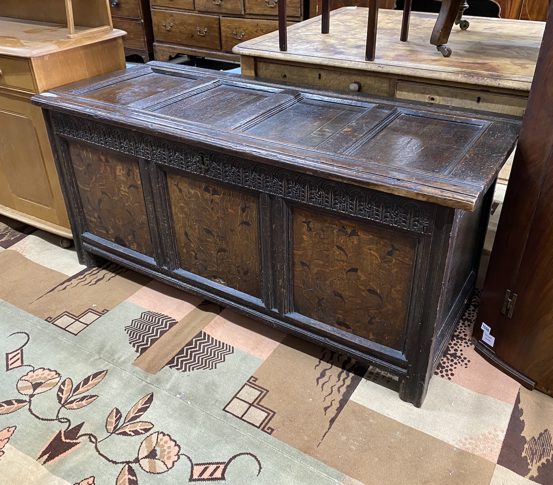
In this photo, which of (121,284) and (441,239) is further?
(121,284)

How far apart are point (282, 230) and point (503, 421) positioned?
887 millimetres

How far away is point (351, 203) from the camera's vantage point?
4.31ft

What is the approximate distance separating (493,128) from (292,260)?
730mm

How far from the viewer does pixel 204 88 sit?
1911 millimetres

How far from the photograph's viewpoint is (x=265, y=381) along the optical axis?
5.40 ft

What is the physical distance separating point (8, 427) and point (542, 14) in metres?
3.47

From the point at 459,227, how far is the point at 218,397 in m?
0.91

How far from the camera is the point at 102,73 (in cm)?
214

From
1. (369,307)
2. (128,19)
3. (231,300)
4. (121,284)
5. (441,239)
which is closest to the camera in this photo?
(441,239)

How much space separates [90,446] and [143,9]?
3.60 m

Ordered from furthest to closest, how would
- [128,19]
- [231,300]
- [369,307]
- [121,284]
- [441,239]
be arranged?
1. [128,19]
2. [121,284]
3. [231,300]
4. [369,307]
5. [441,239]

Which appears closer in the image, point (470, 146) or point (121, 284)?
point (470, 146)

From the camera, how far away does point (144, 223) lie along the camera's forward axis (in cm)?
185

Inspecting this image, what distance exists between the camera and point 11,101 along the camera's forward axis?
6.61ft

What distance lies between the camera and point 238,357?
174cm

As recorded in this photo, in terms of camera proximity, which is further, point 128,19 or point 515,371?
point 128,19

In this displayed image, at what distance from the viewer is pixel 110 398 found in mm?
1583

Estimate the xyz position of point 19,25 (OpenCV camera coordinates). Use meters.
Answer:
(-1.23, -1.04, 2.35)

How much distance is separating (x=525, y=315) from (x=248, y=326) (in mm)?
953

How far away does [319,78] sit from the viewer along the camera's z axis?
2.01 m

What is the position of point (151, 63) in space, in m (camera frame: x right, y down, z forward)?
(-0.56, -0.80, 2.21)

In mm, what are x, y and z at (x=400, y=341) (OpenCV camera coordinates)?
(371, 297, 1471)
